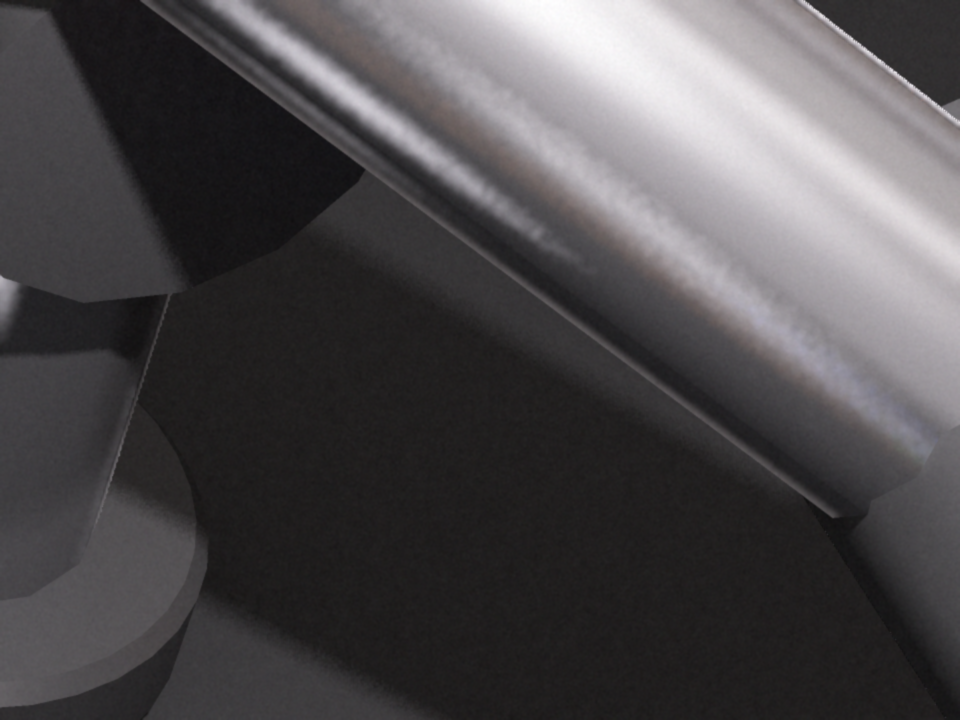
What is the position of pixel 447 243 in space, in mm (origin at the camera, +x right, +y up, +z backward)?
(-9, 32, -1222)

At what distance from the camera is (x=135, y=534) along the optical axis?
3.457ft

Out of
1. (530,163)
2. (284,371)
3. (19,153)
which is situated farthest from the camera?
(284,371)

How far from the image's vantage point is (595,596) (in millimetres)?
1135

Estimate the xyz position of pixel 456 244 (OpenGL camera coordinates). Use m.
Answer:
(-0.006, 0.031, -1.222)

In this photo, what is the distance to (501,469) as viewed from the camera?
1.160 m

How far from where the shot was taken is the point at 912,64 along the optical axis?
4.415ft

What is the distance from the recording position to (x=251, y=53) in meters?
0.847

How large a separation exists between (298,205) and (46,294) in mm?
59

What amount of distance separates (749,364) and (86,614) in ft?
0.749

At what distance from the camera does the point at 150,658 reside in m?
1.032

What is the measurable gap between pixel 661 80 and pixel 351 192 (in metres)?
0.391

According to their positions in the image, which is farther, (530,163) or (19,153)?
(19,153)

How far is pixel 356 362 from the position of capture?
1175 mm

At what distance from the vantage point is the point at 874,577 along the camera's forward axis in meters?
0.886

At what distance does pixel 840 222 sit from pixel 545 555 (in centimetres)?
30.5

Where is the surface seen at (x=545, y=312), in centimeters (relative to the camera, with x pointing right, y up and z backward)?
(1.8, 1.3, -121.2)

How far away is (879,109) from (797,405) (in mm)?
59

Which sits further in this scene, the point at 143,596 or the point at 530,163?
the point at 143,596

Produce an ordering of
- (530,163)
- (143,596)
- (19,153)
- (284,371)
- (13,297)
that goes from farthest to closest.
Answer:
(284,371)
(143,596)
(13,297)
(19,153)
(530,163)

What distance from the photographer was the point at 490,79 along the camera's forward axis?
32.94 inches

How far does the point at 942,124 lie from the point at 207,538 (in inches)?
10.30

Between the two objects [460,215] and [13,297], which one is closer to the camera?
[460,215]
